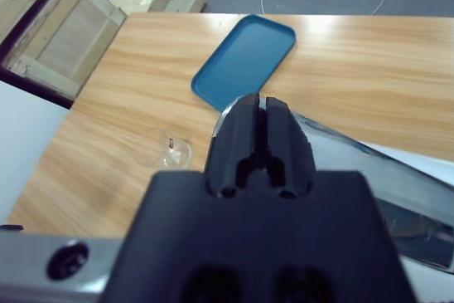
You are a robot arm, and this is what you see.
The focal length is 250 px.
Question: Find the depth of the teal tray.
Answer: About 55.4cm from the camera.

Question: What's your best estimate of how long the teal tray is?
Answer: Maybe 23.5cm.

